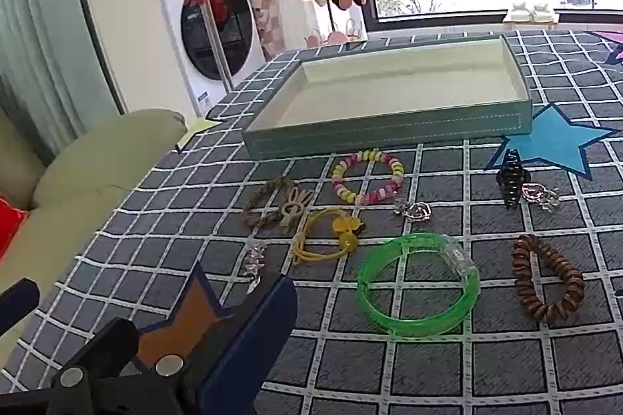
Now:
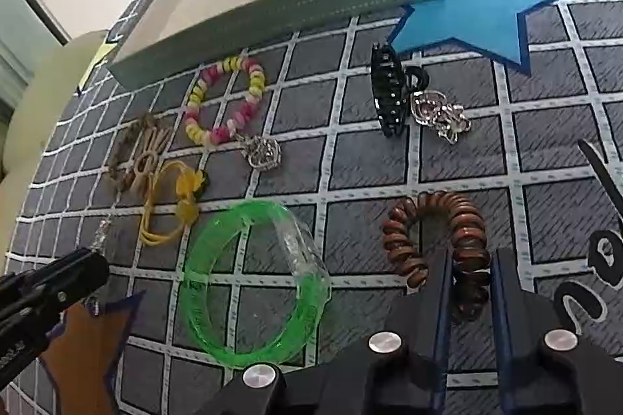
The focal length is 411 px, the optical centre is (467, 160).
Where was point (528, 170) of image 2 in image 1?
[598, 225]
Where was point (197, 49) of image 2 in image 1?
[331, 140]
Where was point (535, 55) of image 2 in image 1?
[593, 169]
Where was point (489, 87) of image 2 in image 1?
[567, 185]
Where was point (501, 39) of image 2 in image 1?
[570, 159]
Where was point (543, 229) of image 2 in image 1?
[611, 254]
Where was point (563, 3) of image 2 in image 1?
[606, 141]
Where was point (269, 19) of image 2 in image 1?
[404, 129]
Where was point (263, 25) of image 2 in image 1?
[398, 133]
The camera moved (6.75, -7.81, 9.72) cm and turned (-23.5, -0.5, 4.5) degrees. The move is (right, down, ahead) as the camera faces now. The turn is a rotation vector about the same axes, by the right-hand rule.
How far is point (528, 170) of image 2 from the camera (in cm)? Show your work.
Match in image 1: (598, 225)
Lens distortion: small
With the camera's turn undone = (598, 225) rotated by (23.5, 0.5, -4.5) degrees = (603, 43)
Disparity in y = 43 - 170 = -127 px
Pixels from centre = 43 - 160 = -117 px
Depth = (focal length * move down - pixels from centre * move ahead) / disparity = (411 * (-7.81) - (-117) * 9.72) / (-127) = (-3209.91 - (-1137.24)) / (-127) = -2072.67 / (-127) = 16.3 cm
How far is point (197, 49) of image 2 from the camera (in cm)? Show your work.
Match in image 1: (331, 140)
Lens distortion: too large to triangulate
Estimated depth: about 24.1 cm
